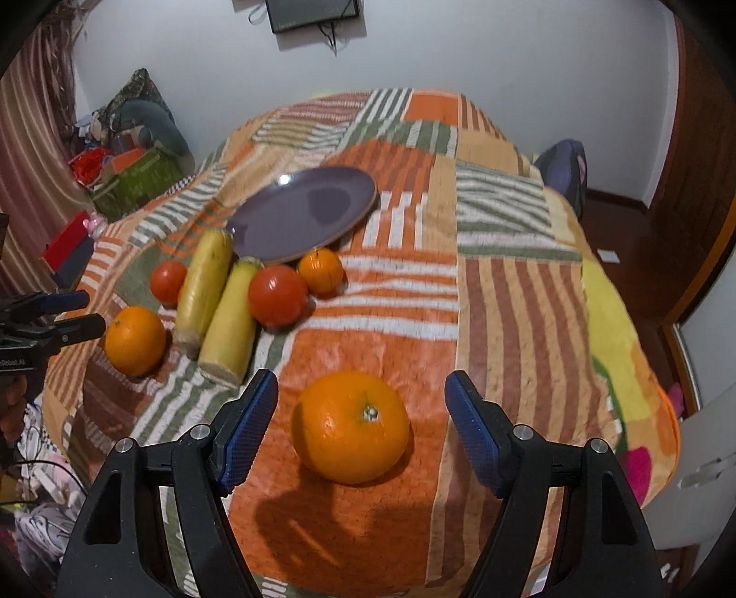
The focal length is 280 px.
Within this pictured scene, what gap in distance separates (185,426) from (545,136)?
67.46 inches

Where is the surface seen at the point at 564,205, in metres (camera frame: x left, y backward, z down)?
(-0.288, -0.307, -0.140)

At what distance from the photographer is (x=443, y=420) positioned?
15.8 cm

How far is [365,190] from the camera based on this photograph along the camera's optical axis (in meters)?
0.310

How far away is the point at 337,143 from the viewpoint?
476 mm

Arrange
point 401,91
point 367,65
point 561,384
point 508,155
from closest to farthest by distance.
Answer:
point 561,384 → point 508,155 → point 401,91 → point 367,65

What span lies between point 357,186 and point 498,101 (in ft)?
4.144

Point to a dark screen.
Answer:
(313,14)

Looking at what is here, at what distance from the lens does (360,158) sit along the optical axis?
1.359 ft

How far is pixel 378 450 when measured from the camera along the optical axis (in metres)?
0.127

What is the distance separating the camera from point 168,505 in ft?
0.390

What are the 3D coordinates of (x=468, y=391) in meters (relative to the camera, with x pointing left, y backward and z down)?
(-0.038, -0.092, 0.030)

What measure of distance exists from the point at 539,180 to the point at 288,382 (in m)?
0.577

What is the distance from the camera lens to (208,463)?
2.48 inches

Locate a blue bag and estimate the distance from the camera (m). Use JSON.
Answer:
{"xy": [561, 169], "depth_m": 0.964}

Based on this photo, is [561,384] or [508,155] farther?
[508,155]

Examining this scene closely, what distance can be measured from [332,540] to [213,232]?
0.262m

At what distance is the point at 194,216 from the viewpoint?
0.387m

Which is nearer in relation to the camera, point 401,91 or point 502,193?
point 502,193
